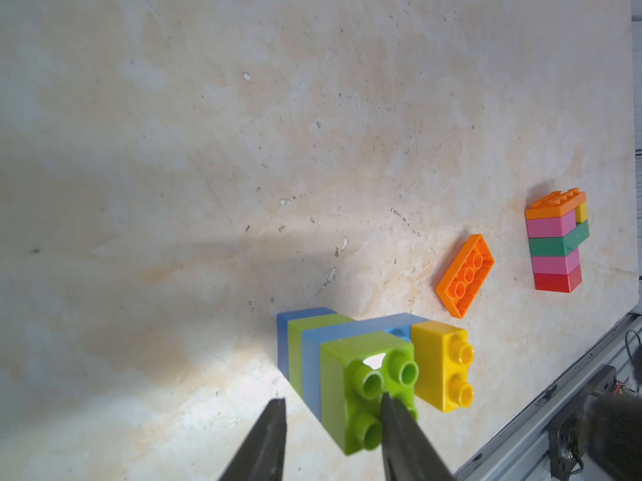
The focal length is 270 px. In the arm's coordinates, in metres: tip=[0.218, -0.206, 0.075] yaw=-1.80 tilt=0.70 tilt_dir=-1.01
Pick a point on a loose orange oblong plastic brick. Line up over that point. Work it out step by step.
Loose orange oblong plastic brick: at (466, 275)
Going straight down, the gripper lands at: (326, 408)
Error right in the image ≈ 0.169 m
Error up in the image ≈ 0.035 m
Image right, in the arm's axes = (cos(yaw), sin(yaw)) = (cos(-1.80), sin(-1.80)) = (-0.227, -0.974)
Image up, in the arm's axes = (-sin(yaw), cos(yaw)) = (0.974, -0.227)
Move = error right × image right + error up × image up = 0.169 × (-0.227, -0.974) + 0.035 × (0.974, -0.227) = (-0.004, -0.173) m
Goal = tip + move = (0.218, -0.206) + (-0.004, -0.173) = (0.214, -0.379) m
Distance to move = √((-0.004)² + (-0.173)²) = 0.173 m
Already lined up (within 0.02 m)? 0.173 ≥ 0.02, so no
